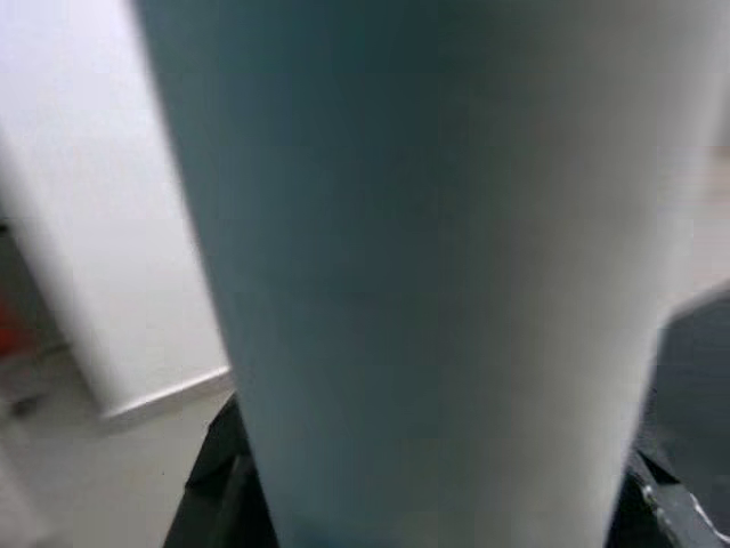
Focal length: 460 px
Along the camera's viewing axis, the spot at (301, 244) is 4.5 centimeters out.
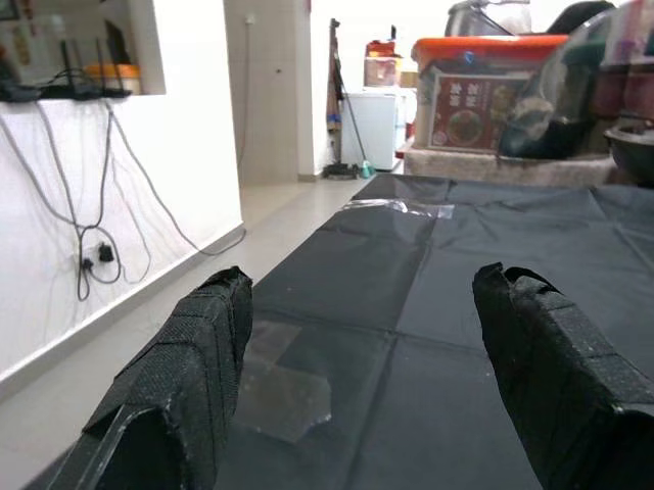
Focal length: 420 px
Along the camera's viewing axis, the spot at (319, 307) is 37.5 centimeters out.
